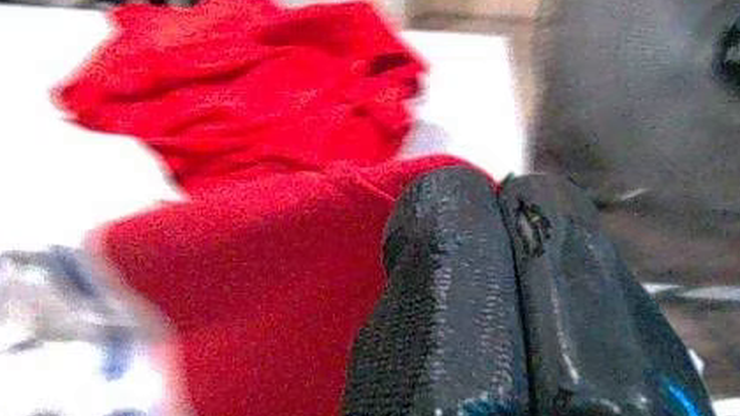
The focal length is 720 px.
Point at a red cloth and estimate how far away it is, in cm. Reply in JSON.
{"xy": [240, 83], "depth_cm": 52.5}
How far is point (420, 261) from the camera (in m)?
0.069
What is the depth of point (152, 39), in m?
0.680
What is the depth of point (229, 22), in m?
0.716
